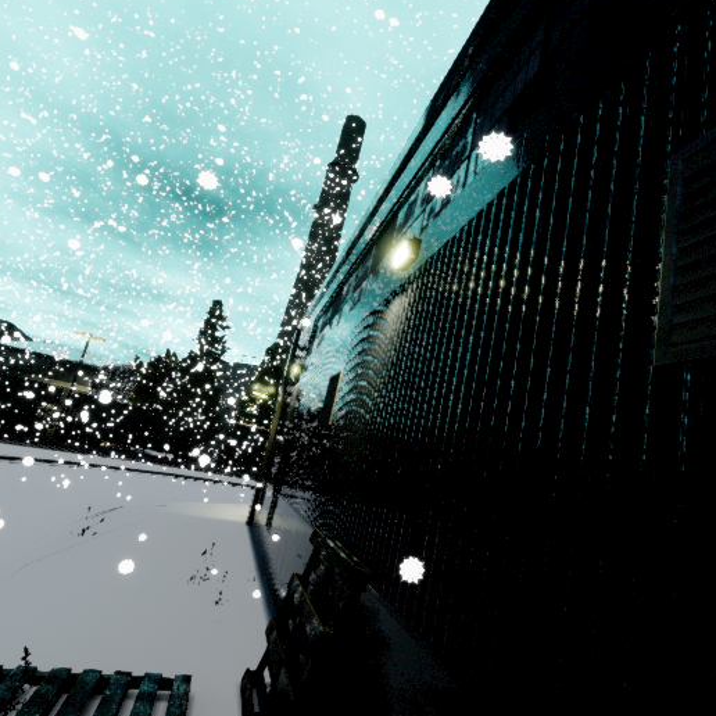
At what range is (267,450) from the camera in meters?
16.9

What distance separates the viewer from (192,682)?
513 cm

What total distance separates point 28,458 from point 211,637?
370cm

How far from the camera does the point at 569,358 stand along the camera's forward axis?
229 cm

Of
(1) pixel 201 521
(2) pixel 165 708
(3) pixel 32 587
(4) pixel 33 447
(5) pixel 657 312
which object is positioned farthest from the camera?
(4) pixel 33 447

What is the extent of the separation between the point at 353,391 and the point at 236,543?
861 centimetres

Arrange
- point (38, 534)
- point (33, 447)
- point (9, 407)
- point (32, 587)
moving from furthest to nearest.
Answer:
1. point (9, 407)
2. point (33, 447)
3. point (38, 534)
4. point (32, 587)

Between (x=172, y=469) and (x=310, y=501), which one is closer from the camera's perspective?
(x=310, y=501)

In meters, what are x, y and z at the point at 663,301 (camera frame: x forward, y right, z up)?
(1.78, 1.28, 0.24)

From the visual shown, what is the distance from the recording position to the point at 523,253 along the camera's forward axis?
3.06 meters

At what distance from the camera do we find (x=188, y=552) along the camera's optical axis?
1089 centimetres

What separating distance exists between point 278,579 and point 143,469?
24704 millimetres

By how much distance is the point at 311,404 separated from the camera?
10.5 metres

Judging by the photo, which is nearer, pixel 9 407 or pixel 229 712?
pixel 229 712

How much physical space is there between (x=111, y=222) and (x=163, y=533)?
345 inches

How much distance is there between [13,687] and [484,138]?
236 inches

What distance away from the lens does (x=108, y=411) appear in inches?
1567

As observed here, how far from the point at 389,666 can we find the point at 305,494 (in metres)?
5.07

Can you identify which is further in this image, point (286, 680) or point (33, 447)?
point (33, 447)

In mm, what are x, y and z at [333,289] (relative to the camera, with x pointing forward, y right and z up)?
(12184, -605, 1844)

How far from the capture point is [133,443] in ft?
134

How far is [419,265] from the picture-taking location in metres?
5.31

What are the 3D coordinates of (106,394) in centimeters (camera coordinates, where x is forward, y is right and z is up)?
(758, -410, -62)
